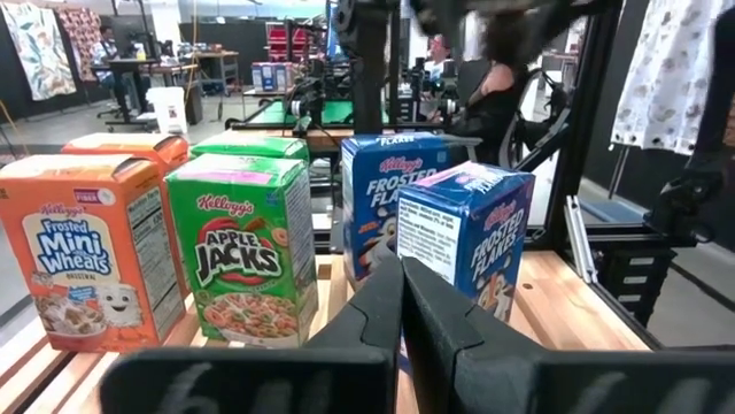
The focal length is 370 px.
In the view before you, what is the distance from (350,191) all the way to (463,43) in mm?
216

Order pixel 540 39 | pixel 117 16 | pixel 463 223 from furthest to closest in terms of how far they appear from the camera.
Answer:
pixel 117 16
pixel 540 39
pixel 463 223

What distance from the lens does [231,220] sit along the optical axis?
211mm

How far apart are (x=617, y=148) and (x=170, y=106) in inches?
197.50

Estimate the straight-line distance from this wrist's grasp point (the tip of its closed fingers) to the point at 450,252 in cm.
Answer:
6.9

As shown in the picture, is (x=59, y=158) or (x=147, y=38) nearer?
(x=59, y=158)

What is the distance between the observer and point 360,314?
0.07 meters

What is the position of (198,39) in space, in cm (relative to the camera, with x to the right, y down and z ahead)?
(-234.5, -232.2, 502.9)

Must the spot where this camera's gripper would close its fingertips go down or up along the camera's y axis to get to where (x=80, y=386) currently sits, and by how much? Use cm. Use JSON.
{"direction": "down", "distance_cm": 8.7}

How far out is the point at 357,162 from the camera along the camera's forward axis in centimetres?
25.6

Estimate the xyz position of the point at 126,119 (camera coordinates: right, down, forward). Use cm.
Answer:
(-340.3, -127.5, 515.6)

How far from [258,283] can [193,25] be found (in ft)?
18.90

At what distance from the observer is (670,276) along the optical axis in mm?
2163

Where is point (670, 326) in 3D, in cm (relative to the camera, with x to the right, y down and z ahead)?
(144.7, 55.8, 177.4)

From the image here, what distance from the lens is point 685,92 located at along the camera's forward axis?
274.1 cm

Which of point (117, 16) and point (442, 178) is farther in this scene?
point (117, 16)

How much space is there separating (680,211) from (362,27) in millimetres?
669

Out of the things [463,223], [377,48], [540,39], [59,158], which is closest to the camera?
[463,223]

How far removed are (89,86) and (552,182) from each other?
21.988ft

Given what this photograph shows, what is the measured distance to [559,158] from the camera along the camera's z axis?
64.3cm

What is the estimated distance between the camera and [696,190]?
2.151 feet

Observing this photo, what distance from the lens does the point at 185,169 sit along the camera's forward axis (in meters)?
0.21

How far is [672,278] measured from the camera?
2.15 metres

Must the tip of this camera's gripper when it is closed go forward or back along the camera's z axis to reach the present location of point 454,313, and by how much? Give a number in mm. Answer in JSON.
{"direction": "back", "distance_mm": 39}

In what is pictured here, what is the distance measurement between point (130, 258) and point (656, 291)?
89.6cm

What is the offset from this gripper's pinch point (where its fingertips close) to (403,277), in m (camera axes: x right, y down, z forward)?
(-0.002, -0.003, -0.020)

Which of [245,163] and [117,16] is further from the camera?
[117,16]
